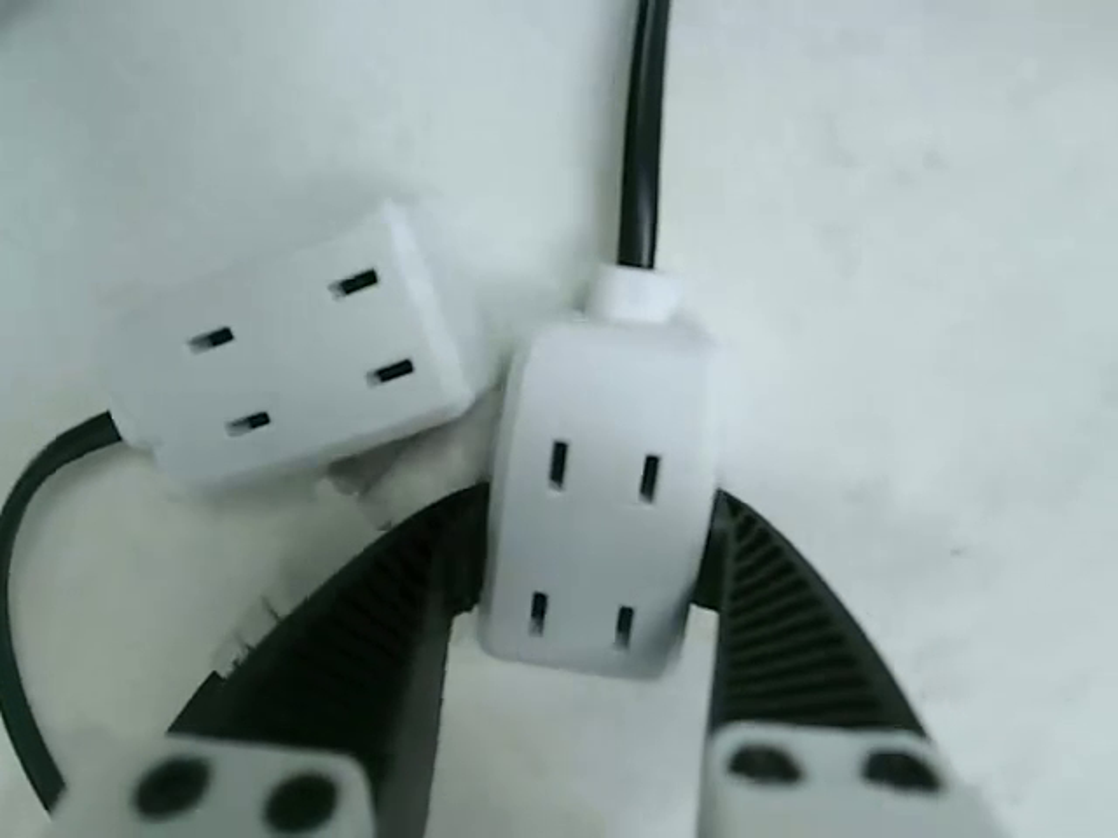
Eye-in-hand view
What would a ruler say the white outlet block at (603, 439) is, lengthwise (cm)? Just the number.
6.0

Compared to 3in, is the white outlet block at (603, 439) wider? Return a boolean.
false

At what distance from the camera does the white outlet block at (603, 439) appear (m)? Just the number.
0.112

